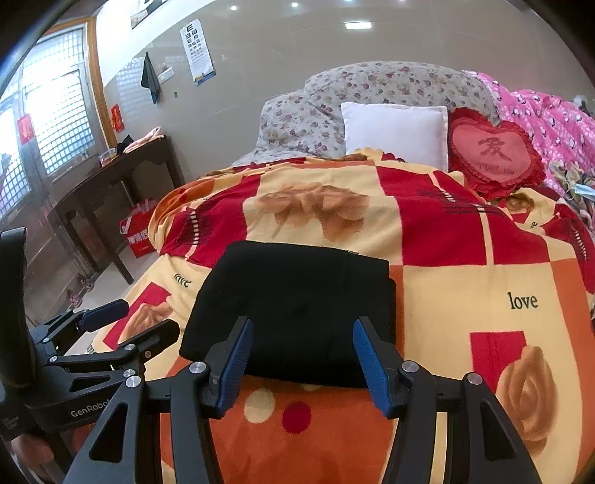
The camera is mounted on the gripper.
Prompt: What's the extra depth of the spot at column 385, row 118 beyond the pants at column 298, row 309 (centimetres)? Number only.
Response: 43.0

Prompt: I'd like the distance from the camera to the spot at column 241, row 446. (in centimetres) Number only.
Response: 15.9

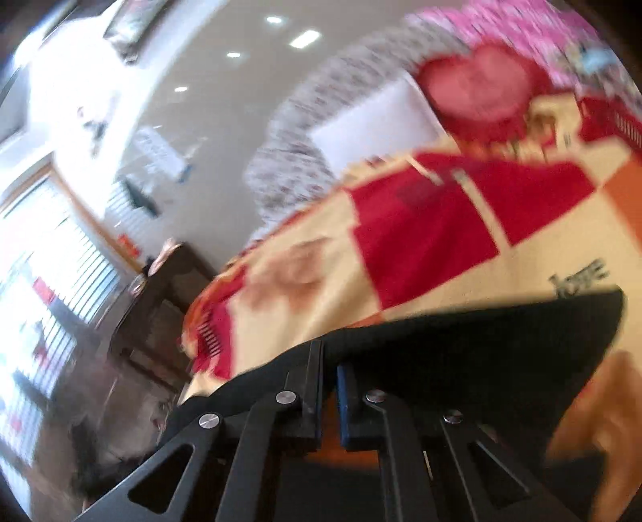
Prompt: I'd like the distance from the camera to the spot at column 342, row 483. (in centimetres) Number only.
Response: 14.0

